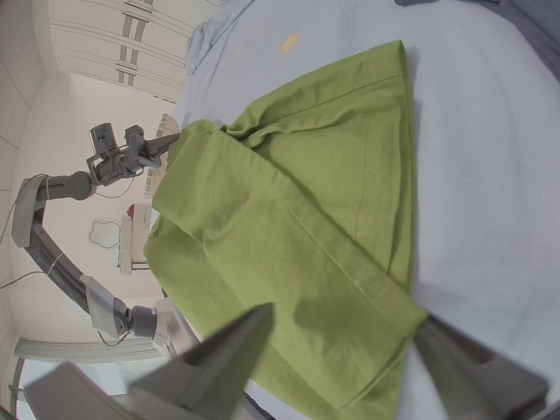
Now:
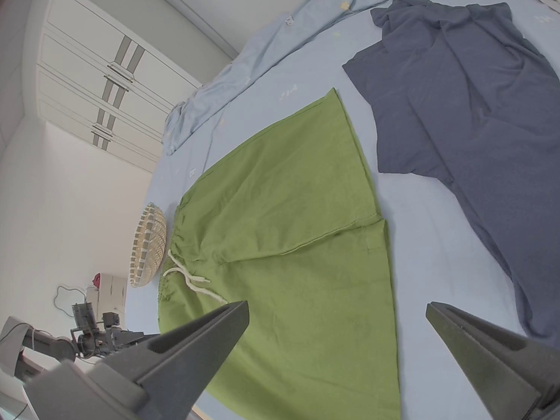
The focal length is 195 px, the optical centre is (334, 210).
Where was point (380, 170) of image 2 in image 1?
[398, 1]
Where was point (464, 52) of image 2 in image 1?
out of view
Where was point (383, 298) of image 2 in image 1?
[383, 147]
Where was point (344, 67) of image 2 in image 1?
out of view
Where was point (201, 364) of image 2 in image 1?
on the gripper
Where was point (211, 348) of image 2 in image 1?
on the gripper
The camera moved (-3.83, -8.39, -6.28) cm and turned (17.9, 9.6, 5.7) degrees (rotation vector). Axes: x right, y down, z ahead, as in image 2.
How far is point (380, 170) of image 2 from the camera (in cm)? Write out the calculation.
In image 1: (398, 1)
Lens distortion: too large to triangulate
Estimated depth ≈ 21.7 cm
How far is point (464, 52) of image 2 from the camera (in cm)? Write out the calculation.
In image 1: out of view, so can't triangulate
Estimated depth ≈ 20.2 cm
